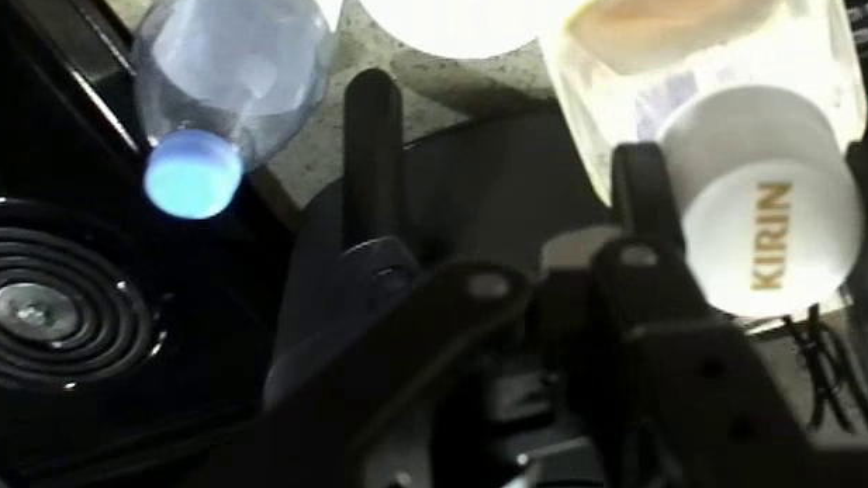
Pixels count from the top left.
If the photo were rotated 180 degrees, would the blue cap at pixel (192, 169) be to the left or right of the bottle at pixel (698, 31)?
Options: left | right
right

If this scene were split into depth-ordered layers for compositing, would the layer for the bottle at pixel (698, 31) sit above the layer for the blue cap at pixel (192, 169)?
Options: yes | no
yes

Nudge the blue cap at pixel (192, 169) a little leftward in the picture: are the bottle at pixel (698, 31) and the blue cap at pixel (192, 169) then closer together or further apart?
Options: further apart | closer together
further apart

